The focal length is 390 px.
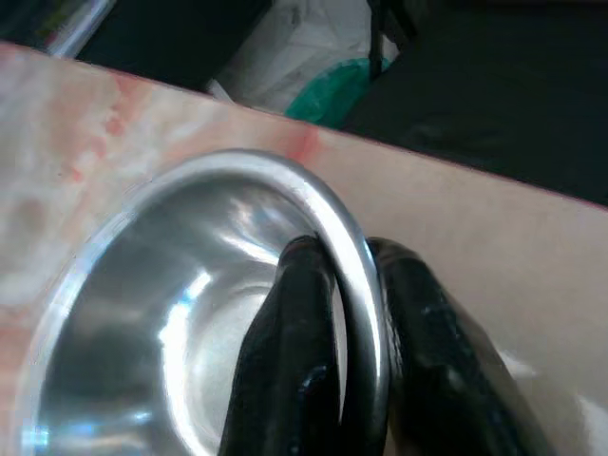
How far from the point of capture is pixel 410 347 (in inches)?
2.38

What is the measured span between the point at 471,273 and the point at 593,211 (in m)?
0.040

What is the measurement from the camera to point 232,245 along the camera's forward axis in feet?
0.466

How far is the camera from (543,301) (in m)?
0.107

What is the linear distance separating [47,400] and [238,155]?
0.100 m

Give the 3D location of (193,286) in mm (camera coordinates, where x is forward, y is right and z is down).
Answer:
(149, -43, 23)

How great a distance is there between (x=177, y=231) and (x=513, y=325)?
4.40 inches

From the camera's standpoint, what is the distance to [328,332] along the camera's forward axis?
6.2cm

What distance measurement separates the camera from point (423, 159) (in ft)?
0.468

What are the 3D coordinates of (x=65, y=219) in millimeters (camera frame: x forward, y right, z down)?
(236, -148, -5)

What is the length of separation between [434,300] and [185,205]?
92 millimetres

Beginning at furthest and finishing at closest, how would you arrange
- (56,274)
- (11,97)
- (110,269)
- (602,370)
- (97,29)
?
(97,29) > (11,97) > (56,274) > (110,269) > (602,370)

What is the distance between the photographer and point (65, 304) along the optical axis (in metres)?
0.131

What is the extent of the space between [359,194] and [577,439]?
9.5cm

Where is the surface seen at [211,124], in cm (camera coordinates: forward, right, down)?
(20.8, -5.0, -5.6)

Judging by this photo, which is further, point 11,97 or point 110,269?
point 11,97

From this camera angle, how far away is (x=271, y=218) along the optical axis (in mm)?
124

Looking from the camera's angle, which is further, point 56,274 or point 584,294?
point 56,274

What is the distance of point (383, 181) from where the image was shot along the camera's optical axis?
14.5 centimetres

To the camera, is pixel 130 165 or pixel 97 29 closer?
pixel 130 165

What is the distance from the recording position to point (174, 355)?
14.9 centimetres

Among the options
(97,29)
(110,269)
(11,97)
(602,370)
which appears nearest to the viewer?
(602,370)

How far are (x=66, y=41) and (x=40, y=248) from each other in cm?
84.1
